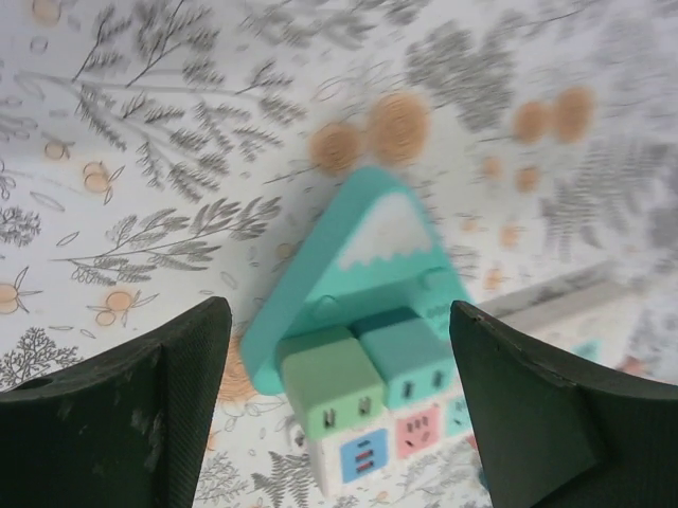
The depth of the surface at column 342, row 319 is 22 centimetres.
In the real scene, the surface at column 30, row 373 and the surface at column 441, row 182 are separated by 25 centimetres, point to point.
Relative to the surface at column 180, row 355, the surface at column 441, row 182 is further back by 17 centimetres.
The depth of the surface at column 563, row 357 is 9 centimetres.
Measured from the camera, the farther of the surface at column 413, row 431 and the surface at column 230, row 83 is the surface at column 413, row 431.
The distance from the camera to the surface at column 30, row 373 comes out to 20 centimetres.
